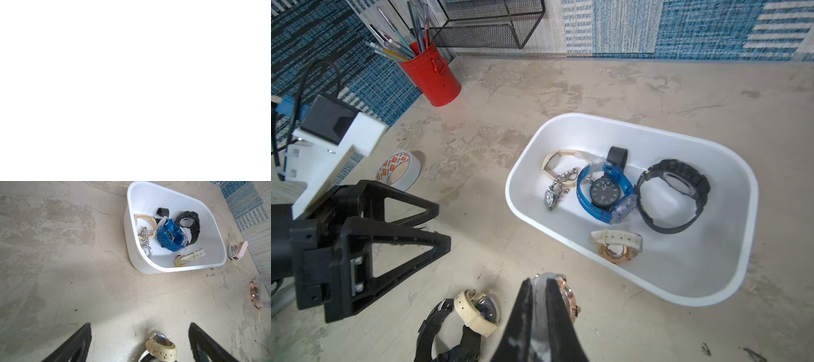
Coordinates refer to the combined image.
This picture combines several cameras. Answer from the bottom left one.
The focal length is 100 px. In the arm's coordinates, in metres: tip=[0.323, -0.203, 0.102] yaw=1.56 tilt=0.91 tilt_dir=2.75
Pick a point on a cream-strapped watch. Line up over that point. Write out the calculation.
Cream-strapped watch: at (160, 348)
Spot straight below the gripper: (119, 319)
Gap right in the picture ≈ 0.049 m
Gap up in the picture ≈ -0.032 m
Picture right, in the arm's axes = (cos(yaw), sin(yaw)) = (cos(1.56), sin(1.56)) = (0.011, 1.000)
Picture up, in the arm's axes = (-sin(yaw), cos(yaw)) = (-1.000, 0.011)
Move = gap right × picture right + gap up × picture up = 0.049 × (0.011, 1.000) + (-0.032) × (-1.000, 0.011) = (0.033, 0.049) m
New position = tip + move = (0.323, -0.203) + (0.033, 0.049) = (0.356, -0.154) m
Length of the move = √(0.033² + 0.049²) = 0.059 m
Lined up before moving (within 0.02 m)? 0.059 ≥ 0.02, so no
